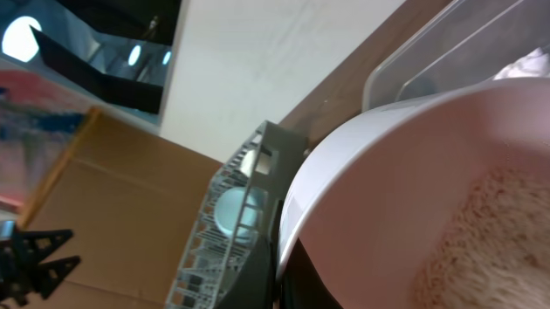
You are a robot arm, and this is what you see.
what is distance of the spot at pixel 228,44 to the camera -> Roughly 67.6 cm from the viewpoint.
What depth does the camera see the spot at pixel 91,120 at? -> Maybe 111.5 cm.
depth from camera for the spot at pixel 36,93 -> Approximately 103.4 cm.
distance from camera to the spot at pixel 326,244? -> Roughly 12.6 cm.
In this picture, how far from the camera is the spot at pixel 83,154? -> Close to 107.0 cm.
